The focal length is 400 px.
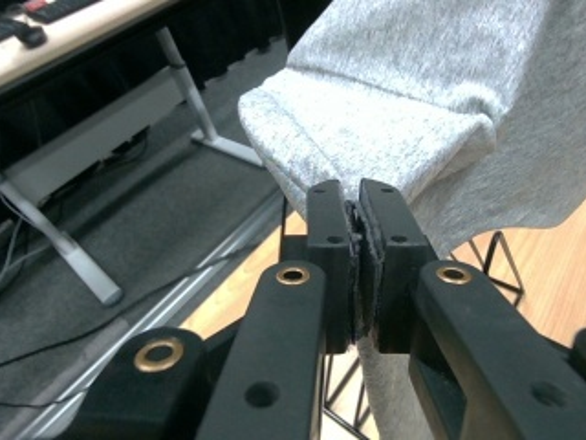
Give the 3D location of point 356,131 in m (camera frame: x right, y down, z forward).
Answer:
(0.026, -0.036, 0.159)

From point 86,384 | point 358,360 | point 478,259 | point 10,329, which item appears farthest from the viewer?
point 10,329

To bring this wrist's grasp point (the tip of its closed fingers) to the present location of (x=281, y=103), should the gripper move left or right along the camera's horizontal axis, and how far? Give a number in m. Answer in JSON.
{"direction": "left", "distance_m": 0.023}

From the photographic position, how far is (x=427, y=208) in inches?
6.13

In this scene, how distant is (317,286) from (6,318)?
1721mm

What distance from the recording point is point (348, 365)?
355mm

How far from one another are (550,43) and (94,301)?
1.501 metres

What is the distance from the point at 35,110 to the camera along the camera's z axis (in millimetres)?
1600

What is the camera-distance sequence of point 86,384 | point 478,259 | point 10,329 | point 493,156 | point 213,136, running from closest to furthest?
point 493,156 < point 478,259 < point 86,384 < point 10,329 < point 213,136

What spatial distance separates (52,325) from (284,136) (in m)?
1.500

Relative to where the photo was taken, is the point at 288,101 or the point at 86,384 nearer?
the point at 288,101

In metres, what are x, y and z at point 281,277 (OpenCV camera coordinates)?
(-0.002, 0.011, 0.075)

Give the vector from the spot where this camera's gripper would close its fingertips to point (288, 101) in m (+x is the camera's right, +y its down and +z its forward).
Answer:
(-0.020, -0.055, 0.069)

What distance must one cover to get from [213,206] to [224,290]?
1.173m

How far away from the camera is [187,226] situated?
1543mm

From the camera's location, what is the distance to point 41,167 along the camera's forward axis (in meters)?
1.405

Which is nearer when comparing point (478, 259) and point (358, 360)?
point (358, 360)

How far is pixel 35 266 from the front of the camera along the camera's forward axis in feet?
5.224

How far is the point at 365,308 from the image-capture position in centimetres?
9.3

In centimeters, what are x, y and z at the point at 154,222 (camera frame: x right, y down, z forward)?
(-54.0, 1.1, 160.6)

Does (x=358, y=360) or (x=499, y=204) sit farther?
(x=358, y=360)

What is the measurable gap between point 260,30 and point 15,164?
1.599 meters

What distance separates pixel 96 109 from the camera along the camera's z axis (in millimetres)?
1818

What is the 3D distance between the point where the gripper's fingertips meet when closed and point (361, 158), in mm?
39

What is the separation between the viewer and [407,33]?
0.579ft

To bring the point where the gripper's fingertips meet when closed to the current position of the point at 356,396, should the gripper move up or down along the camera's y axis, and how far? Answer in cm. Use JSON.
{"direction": "down", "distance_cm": 14.9}

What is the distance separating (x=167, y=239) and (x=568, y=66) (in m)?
1.485
